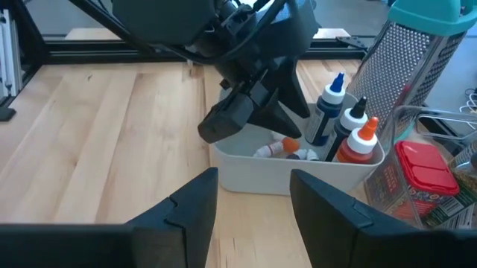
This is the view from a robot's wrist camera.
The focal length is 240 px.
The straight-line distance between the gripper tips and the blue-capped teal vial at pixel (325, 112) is 25 centimetres.
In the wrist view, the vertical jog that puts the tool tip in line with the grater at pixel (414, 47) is 5 centimetres up.
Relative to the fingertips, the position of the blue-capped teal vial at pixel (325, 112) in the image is higher.
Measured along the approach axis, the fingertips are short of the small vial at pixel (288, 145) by 24 centimetres.
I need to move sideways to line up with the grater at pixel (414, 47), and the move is 21 centimetres to the right.
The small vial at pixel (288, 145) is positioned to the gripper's right.
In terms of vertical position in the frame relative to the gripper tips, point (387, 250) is further down.
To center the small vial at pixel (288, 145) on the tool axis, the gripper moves 7 centimetres to the right and 8 centimetres down.
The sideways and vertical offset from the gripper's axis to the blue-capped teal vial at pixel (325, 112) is 11 centimetres to the right and 3 centimetres down.
